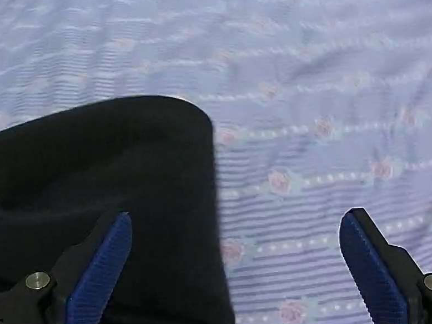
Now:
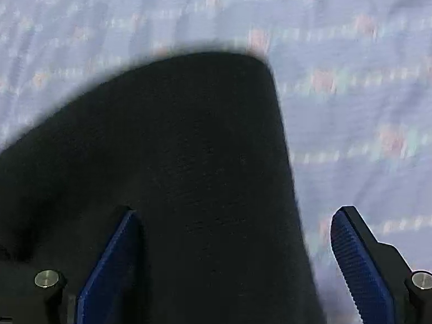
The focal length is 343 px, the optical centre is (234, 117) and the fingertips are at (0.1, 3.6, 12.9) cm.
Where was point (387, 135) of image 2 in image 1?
[276, 177]
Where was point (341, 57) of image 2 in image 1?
[242, 118]
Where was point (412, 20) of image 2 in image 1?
[309, 85]
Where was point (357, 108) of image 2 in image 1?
[252, 157]
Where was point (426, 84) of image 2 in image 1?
[314, 137]
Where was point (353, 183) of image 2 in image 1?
[245, 213]
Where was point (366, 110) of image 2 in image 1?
[259, 159]
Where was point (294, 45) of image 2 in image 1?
[206, 107]
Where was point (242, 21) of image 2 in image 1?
[168, 85]
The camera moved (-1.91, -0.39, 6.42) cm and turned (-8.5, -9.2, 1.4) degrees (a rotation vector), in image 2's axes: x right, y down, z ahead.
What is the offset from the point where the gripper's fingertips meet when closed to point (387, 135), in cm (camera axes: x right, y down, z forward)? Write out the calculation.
In image 1: (276, 177)
Lens distortion: too large to triangulate
Depth ≈ 19.9 cm
Right of the camera ≈ 9.6 cm
Down from the camera ≈ 1.1 cm
From the fingertips = (right, down, depth) − fingertips = (9.6, 1.1, 19.9) − (0.1, 3.6, 12.9) = (9.5, -2.5, 7.0) cm
Is that point where the fingertips would close? no
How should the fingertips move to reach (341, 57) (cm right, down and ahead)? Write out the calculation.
In image 1: (242, 118)
Lens distortion: too large to triangulate
Depth ≈ 23.7 cm
Right of the camera ≈ 7.7 cm
Down from the camera ≈ -4.3 cm
From the fingertips = (right, down, depth) − fingertips = (7.7, -4.3, 23.7) − (0.1, 3.6, 12.9) = (7.6, -7.9, 10.8) cm
Is that point where the fingertips would close? no
